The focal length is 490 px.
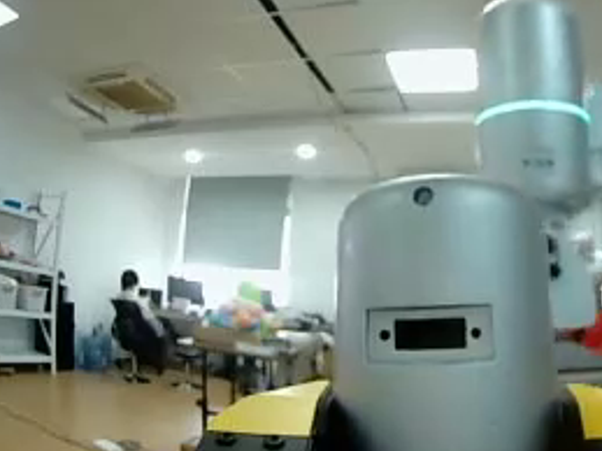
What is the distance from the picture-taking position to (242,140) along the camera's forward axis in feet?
16.126

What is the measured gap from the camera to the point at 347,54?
3.307 metres

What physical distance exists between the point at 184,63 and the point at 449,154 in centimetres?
273.3

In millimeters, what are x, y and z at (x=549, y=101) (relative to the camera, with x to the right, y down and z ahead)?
(188, -96, 335)

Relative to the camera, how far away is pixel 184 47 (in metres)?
3.383

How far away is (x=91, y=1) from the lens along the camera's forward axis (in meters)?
2.814

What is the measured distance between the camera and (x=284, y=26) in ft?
9.922

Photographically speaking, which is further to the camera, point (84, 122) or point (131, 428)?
point (84, 122)

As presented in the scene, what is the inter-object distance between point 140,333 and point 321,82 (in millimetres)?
3128

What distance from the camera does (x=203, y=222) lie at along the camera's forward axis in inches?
230.92

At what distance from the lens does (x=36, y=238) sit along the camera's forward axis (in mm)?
4637

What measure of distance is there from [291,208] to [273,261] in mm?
629

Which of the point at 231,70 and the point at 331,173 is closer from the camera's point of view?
the point at 231,70

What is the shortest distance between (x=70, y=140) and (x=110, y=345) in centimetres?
220.8

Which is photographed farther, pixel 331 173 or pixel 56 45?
pixel 331 173

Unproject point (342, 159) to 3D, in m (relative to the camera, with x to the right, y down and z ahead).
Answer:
(0.435, -0.693, 5.156)

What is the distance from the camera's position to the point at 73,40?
10.911 feet

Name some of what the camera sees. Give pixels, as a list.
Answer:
- probe (442,417)
